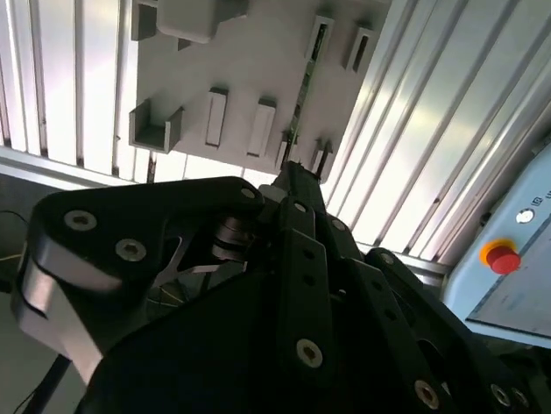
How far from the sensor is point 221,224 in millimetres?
108

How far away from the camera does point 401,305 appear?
0.106 meters

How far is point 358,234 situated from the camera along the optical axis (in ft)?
1.381

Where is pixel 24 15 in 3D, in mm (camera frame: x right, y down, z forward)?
(-227, -174, 309)

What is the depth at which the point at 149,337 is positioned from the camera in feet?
0.199

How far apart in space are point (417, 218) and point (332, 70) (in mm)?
202

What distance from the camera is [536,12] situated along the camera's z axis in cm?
28.9

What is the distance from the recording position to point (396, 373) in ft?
0.222

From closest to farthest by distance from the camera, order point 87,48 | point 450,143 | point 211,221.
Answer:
point 211,221, point 87,48, point 450,143

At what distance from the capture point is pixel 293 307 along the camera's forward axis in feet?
0.240

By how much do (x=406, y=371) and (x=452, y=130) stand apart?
33.6 cm

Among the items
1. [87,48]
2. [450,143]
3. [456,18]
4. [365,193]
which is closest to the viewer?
[456,18]

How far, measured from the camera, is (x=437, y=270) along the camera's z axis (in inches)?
17.39

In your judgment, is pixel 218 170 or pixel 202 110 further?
pixel 218 170

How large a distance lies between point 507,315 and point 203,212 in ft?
1.555

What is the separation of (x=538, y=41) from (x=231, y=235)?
1.136ft

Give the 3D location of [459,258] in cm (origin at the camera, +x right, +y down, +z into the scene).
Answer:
(22.9, 6.4, 43.0)

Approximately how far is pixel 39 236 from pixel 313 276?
0.197ft

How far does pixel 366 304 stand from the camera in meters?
0.086

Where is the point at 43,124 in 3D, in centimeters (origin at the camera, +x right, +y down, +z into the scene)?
(-24.9, -8.9, 36.7)

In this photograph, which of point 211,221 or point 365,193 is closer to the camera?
point 211,221

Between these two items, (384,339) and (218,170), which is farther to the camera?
(218,170)

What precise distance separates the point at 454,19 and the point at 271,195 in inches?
10.81
